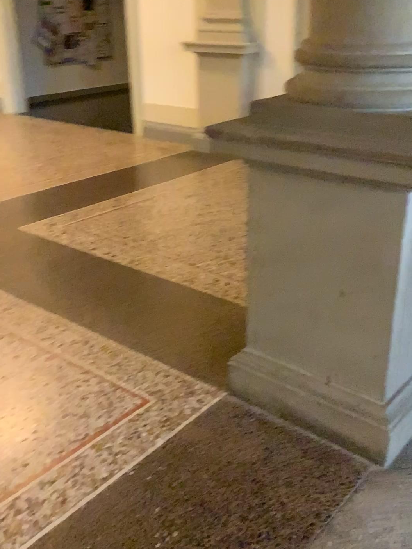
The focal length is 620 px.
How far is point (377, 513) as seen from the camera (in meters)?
1.62

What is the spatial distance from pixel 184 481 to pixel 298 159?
932mm

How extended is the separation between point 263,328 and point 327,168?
0.62 metres

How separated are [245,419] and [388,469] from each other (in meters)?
0.46

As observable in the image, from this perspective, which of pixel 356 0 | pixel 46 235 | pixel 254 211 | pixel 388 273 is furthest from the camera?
pixel 46 235

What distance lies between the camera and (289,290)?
1822 millimetres

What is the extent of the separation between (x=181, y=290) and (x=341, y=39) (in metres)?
1.54

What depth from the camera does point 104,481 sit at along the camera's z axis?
1.74 metres

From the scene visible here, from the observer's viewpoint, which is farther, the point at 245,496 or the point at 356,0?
the point at 245,496

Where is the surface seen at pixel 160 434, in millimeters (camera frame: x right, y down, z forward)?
(-141, 496, 1929)

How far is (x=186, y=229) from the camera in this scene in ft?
11.9

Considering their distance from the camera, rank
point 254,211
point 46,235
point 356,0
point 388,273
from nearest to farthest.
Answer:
point 356,0
point 388,273
point 254,211
point 46,235

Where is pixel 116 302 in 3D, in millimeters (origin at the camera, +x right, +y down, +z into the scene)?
(-395, 124, 2746)

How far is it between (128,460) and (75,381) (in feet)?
1.55

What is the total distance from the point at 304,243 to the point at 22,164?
3723mm

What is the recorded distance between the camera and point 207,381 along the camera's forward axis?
219 cm

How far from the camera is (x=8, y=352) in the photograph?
2.39 meters

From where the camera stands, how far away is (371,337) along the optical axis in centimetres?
169

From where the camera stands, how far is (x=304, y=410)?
189 centimetres

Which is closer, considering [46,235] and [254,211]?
[254,211]

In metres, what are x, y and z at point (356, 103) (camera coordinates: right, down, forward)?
(0.38, -0.44, 1.57)

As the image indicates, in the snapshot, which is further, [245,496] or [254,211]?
[254,211]

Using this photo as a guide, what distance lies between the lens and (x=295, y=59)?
164 centimetres
